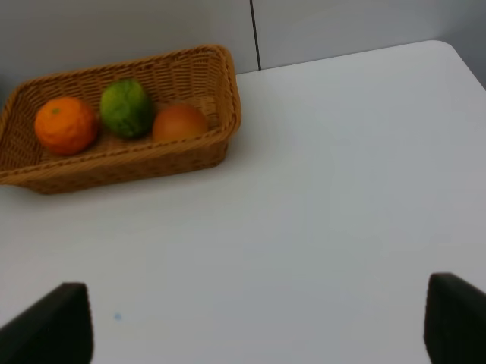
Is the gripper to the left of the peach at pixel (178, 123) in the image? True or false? false
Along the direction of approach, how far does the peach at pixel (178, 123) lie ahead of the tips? Around 16.4 inches to go.
